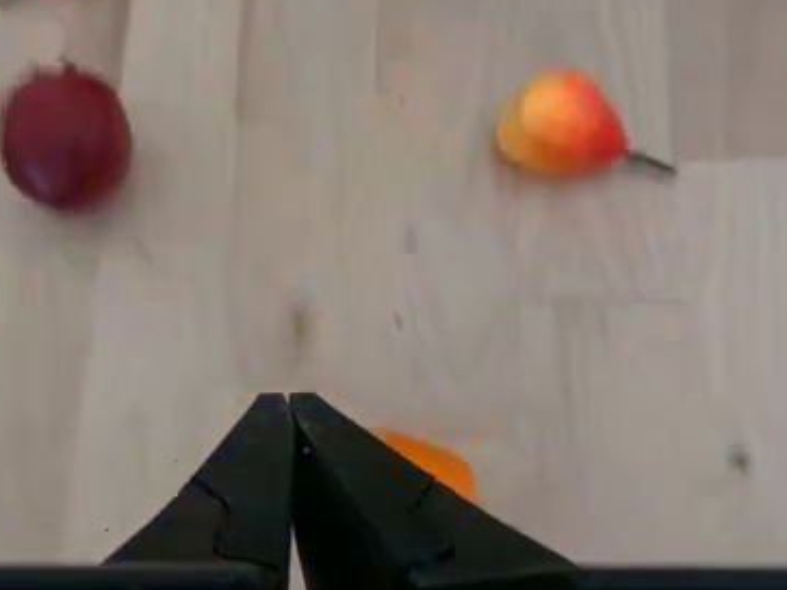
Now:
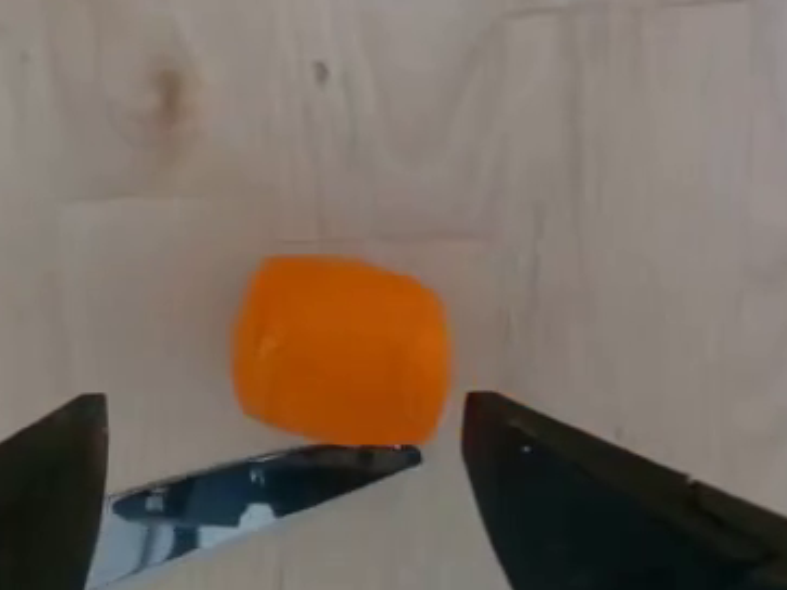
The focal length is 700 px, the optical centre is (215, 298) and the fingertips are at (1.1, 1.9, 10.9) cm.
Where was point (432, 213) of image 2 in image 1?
[469, 415]
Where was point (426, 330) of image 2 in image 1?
[460, 479]
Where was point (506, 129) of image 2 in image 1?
[520, 367]
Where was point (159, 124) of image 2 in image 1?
[290, 343]
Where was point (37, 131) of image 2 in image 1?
[210, 339]
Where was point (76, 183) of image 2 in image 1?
[229, 373]
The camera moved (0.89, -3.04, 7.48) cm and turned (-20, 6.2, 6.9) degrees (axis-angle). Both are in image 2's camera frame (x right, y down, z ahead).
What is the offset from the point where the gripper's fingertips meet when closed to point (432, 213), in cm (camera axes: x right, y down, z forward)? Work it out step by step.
Match in image 1: (469, 415)
Lens distortion: small
Without the rotation = (469, 415) rotated by (20, -6.2, -6.9) degrees = (385, 142)
Parallax in y = 142 − 213 = -71 px
Pixels from centre = 142 − 298 = -156 px
Depth = (focal length × move down − pixels from centre × move ahead) / parallax = (700 × (-3.04) − (-156) × 7.48) / (-71) = (-2128 − (-1166.88)) / (-71) = -961.12 / (-71) = 13.5 cm
Right of the camera = (x − centre x) × depth / focal length = (432 − 215) × 13.5 / 700 = 4.2 cm
Down from the camera = (y − centre y) × depth / focal length = (213 − 298) × 13.5 / 700 = -1.6 cm
From the fingertips = (right, down, depth) − fingertips = (4.2, -1.6, 13.5) − (1.1, 1.9, 10.9) = (3.1, -3.5, 2.6) cm
Between the fingers? no
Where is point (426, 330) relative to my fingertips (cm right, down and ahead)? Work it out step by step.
Match in image 1: (460, 479)
Lens distortion: small
Without the rotation = (460, 479) rotated by (20, -6.2, -6.9) degrees = (378, 205)
Parallax in y = 205 − 330 = -125 px
Pixels from centre = 205 − 298 = -93 px
Depth = (focal length × move down − pixels from centre × move ahead) / parallax = (700 × (-3.04) − (-93) × 7.48) / (-125) = (-2128 − (-695.64)) / (-125) = -1432.36 / (-125) = 11.5 cm
Right of the camera = (x − centre x) × depth / focal length = (426 − 215) × 11.5 / 700 = 3.5 cm
Down from the camera = (y − centre y) × depth / focal length = (330 − 298) × 11.5 / 700 = 0.5 cm
From the fingertips = (right, down, depth) − fingertips = (3.5, 0.5, 11.5) − (1.1, 1.9, 10.9) = (2.4, -1.4, 0.6) cm
Between the fingers? maybe
